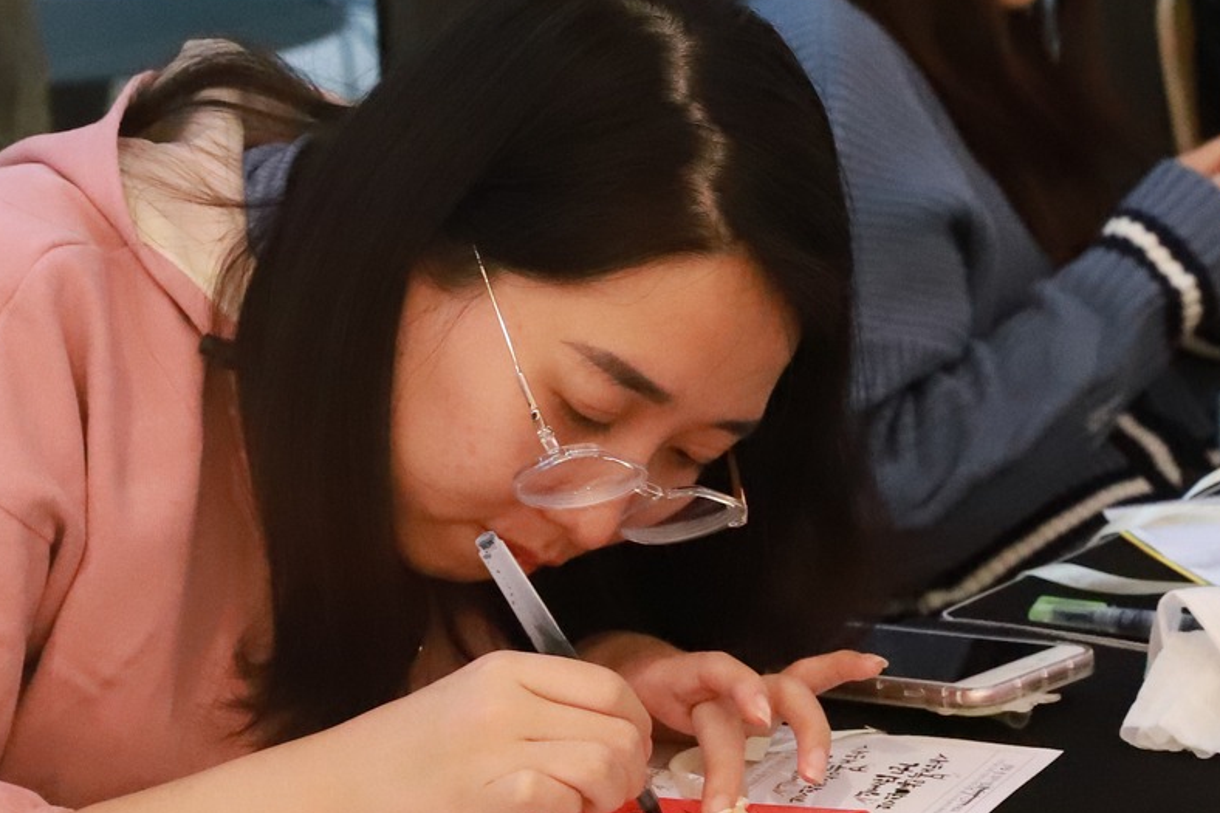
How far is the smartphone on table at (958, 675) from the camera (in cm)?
161.3
